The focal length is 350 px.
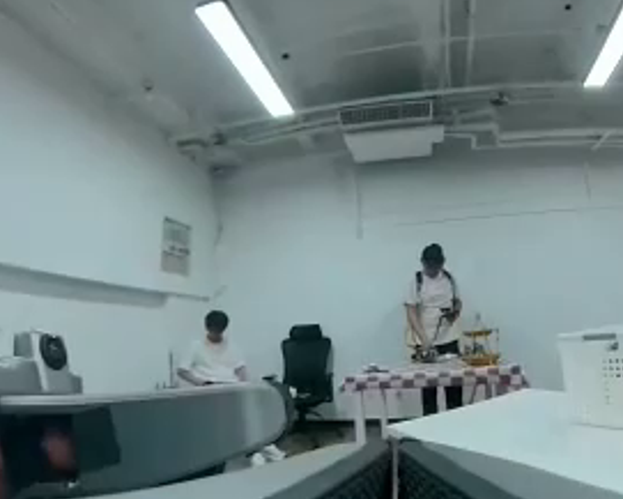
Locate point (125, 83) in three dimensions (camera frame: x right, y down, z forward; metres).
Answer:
(-1.642, -1.398, 2.813)

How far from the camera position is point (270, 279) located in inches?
153.66

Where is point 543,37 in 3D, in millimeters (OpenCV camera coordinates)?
(2067, -2062, 2515)

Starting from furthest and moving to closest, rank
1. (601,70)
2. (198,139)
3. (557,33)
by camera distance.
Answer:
(198,139), (557,33), (601,70)

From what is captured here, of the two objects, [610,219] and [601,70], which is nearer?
[601,70]

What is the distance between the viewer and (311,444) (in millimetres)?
2732

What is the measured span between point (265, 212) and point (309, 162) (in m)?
0.768

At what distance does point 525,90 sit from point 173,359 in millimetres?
4361

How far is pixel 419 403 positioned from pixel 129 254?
9.703 feet

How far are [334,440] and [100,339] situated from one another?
6.937 ft

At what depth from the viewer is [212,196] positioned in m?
4.214

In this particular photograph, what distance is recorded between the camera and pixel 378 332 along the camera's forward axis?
3.405m

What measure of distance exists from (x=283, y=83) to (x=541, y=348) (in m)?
3.636

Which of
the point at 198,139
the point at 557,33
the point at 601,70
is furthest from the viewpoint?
the point at 198,139

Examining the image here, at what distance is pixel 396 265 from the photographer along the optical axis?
347.7 centimetres

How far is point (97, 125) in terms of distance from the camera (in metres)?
2.724

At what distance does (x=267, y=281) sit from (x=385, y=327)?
1.386 m

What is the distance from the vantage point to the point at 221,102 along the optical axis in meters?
3.474

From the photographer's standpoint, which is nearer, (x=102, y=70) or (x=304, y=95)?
(x=102, y=70)

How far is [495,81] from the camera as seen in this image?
318.1 cm

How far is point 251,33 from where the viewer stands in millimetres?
2670

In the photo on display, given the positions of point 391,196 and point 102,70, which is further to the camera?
point 391,196

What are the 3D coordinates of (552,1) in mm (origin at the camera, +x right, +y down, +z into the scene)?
(1895, -2165, 2117)
